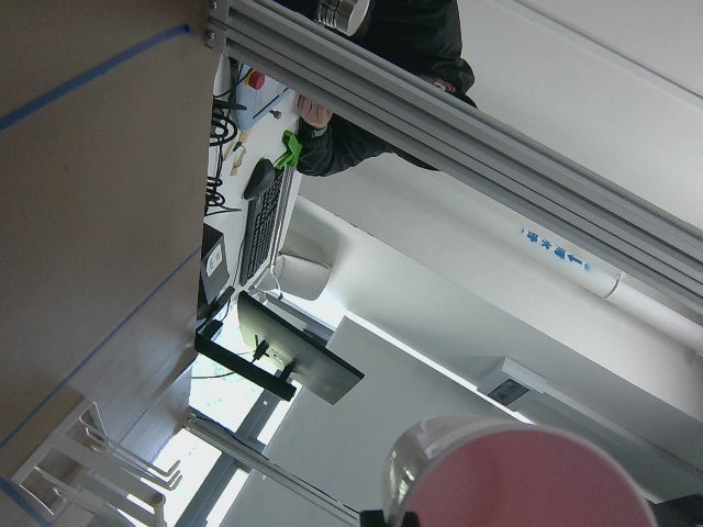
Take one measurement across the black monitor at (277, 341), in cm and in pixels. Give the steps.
Physical span: about 30.9 cm
Edge pixels: (238, 315), (349, 388)
Span in pixels = sqrt((349 - 238)^2 + (388 - 315)^2) = 133 px
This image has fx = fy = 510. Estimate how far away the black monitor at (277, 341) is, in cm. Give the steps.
Depth = focal length * physical span / span in pixels = 510 * 30.9 / 133 = 118.5 cm
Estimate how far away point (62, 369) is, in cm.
60.8
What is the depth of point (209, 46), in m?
0.518
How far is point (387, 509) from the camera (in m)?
0.201
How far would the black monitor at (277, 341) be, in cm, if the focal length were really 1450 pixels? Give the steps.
Depth = focal length * physical span / span in pixels = 1450 * 30.9 / 133 = 336.9 cm
